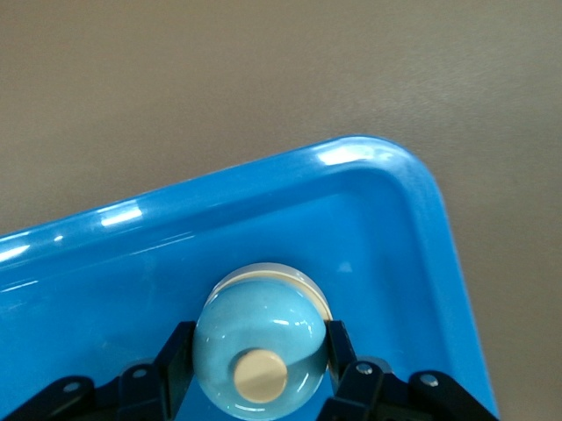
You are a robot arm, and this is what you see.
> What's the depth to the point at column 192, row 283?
roughly 17.4 cm
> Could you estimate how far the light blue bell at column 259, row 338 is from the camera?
roughly 13.1 cm
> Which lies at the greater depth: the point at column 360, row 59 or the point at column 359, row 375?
the point at column 360, row 59
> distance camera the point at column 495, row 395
roughly 17.8 cm
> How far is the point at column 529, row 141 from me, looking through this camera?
roughly 17.0 cm
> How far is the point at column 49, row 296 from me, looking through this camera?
roughly 17.5 cm
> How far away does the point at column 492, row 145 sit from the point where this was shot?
roughly 17.0 cm
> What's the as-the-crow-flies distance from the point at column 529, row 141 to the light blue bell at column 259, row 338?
roughly 16.3 cm
